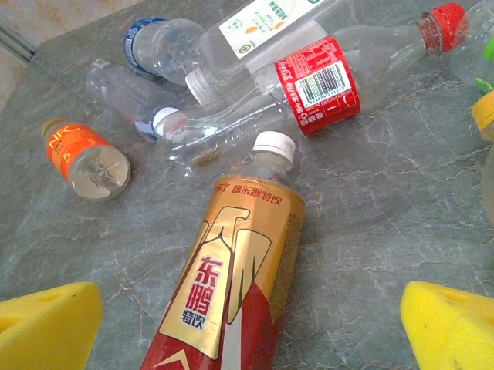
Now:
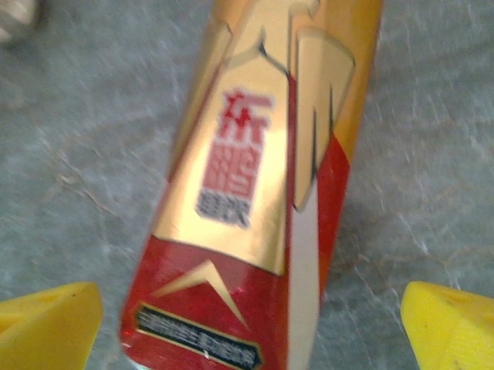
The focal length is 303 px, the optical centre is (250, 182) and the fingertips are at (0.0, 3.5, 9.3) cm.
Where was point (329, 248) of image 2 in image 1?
[252, 348]
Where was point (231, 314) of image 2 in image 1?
out of view
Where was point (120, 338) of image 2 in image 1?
out of view
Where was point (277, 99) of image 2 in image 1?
[225, 262]
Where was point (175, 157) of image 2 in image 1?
[176, 288]
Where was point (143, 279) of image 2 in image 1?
[150, 357]
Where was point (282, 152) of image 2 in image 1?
[224, 291]
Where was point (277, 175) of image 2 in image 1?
[220, 303]
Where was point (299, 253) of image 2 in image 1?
[227, 348]
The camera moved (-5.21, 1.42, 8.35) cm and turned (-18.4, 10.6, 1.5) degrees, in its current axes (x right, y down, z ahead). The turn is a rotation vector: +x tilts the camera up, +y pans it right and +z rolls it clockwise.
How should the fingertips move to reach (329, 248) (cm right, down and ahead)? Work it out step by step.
Same point in image 1: (252, 348)
Lens distortion: small
Without the rotation = (252, 348) rotated by (18.4, -10.6, -1.5) degrees = (201, 239)
Disparity in x = 201 - 329 = -128 px
Pixels from centre = 201 - 250 = -49 px
Depth = (focal length · move right - pixels from centre · move ahead) / disparity = (303 · (-5.21) - (-49) · 8.35) / (-128) = (-1578.63 - (-409.15)) / (-128) = -1169.48 / (-128) = 9.1 cm
Right of the camera = (x - centre x) · depth / focal length = (329 - 250) · 9.1 / 303 = 2.4 cm
Down from the camera = (y - centre y) · depth / focal length = (248 - 182) · 9.1 / 303 = 2.0 cm
From the fingertips = (right, down, depth) - fingertips = (2.4, 2.0, 9.1) - (0.0, 3.5, 9.3) = (2.4, -1.5, -0.2) cm
Between the fingers? maybe
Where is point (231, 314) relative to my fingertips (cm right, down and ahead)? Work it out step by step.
Same point in image 1: out of view, so can't triangulate
Depth by eye ≈ 8.0 cm
Right of the camera = (x - centre x) · depth / focal length = (231 - 250) · 8.0 / 303 = -0.5 cm
Down from the camera = (y - centre y) · depth / focal length = (314 - 182) · 8.0 / 303 = 3.5 cm
From the fingertips = (right, down, depth) - fingertips = (-0.5, 3.5, 8.0) - (0.0, 3.5, 9.3) = (-0.5, 0.0, -1.3) cm
Between the fingers? yes
